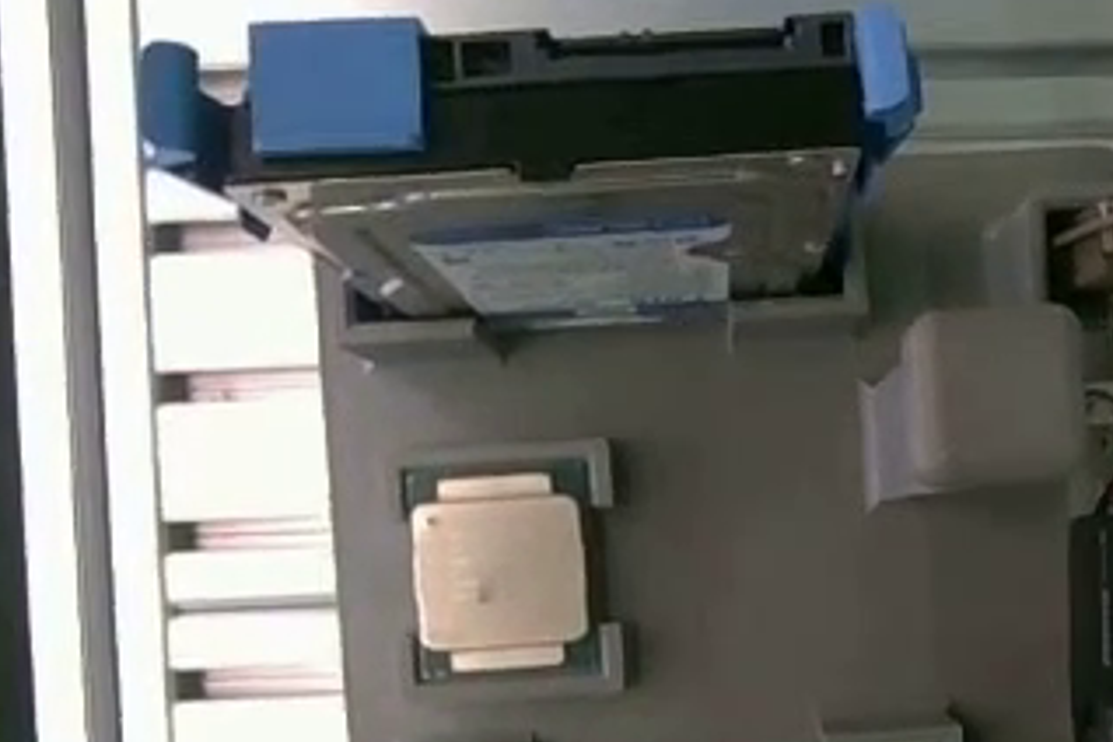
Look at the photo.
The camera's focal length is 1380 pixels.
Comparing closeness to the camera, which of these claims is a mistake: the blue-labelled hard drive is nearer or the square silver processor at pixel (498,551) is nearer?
The square silver processor is nearer.
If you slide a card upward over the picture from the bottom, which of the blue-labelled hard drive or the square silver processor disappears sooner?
The square silver processor.
